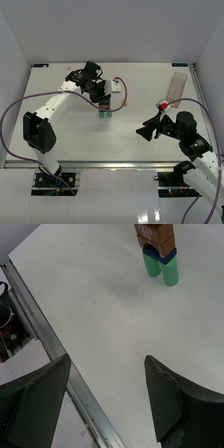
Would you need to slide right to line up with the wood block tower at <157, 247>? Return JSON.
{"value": true}
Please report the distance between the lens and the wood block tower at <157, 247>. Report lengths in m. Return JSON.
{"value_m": 0.301}
